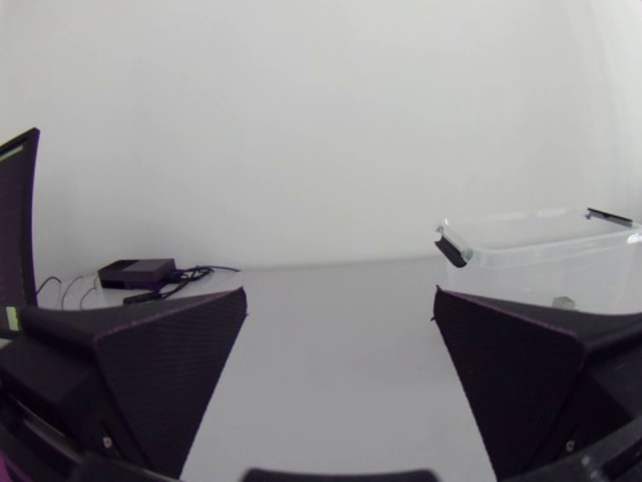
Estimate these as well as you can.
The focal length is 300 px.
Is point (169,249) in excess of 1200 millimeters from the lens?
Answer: No.
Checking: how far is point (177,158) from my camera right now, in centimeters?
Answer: Depth: 77.5 centimeters.
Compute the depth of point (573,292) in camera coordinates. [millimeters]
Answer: 256 millimeters or so.
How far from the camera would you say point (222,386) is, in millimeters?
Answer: It's about 365 millimeters away.
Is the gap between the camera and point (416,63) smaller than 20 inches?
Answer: No.
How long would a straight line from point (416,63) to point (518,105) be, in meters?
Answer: Roughly 0.319 meters.
